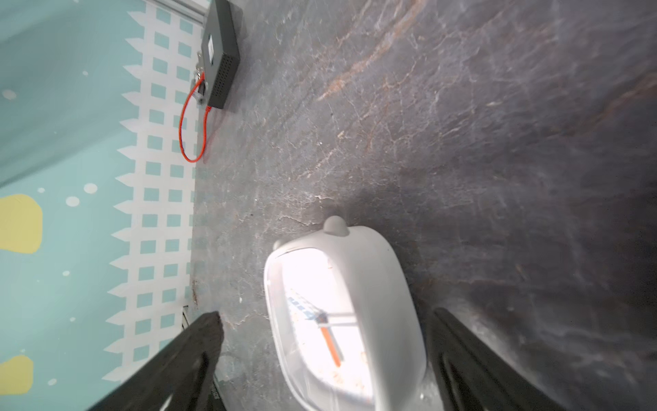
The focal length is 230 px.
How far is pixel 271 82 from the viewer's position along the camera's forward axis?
27.3cm

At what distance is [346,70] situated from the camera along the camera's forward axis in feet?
0.574

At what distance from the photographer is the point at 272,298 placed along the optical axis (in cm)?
15.5

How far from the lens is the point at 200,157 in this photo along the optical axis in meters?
0.523

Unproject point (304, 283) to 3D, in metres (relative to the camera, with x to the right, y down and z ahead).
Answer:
(-0.012, 0.047, 0.138)

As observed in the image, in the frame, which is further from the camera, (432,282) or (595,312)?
(432,282)

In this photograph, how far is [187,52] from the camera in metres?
0.613

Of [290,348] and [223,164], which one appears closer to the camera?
[290,348]

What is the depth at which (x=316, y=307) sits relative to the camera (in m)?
0.133

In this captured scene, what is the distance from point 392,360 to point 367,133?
0.397 ft

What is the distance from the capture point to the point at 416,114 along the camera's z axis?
13.0cm

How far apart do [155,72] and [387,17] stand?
0.650 m

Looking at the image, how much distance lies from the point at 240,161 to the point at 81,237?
17.51 inches

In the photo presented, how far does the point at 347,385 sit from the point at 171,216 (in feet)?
2.036

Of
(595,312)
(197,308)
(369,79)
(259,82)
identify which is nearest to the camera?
(595,312)

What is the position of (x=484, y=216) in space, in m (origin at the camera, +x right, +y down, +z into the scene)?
(0.072, 0.008, 0.102)

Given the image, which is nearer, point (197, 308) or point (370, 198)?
point (370, 198)

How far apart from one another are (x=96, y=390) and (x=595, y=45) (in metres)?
0.877

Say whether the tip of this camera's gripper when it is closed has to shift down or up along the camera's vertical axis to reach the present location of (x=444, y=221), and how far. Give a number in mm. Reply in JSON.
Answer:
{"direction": "up", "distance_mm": 40}

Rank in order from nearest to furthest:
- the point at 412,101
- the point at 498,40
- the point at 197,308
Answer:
the point at 498,40 → the point at 412,101 → the point at 197,308

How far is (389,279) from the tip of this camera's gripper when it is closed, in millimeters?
39

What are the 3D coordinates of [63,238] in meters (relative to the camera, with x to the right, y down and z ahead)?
(-0.539, 0.077, 0.476)

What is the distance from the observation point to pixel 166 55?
583mm

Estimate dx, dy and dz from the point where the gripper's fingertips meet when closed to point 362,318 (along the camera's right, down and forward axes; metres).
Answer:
(0.016, -0.003, 0.003)

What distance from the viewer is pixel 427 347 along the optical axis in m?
0.118

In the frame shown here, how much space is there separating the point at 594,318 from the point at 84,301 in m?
0.762

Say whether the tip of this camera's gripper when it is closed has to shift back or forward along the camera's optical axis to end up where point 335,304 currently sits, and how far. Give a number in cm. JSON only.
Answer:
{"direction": "forward", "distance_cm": 2.6}
